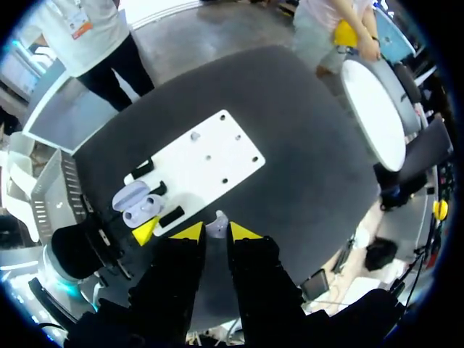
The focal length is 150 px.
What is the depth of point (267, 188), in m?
0.326
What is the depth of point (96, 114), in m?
1.087
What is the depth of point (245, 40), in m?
1.300
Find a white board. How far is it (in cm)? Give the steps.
Pixel: (214, 155)
Edge pixels: (172, 142), (212, 201)
Apparent size = √((212 − 172)² + (201 − 142)²) = 71 px
True size ≈ 15.8 cm
Distance = focal length × true size / apparent size = 150 × 15.8 / 71 = 33.4 cm
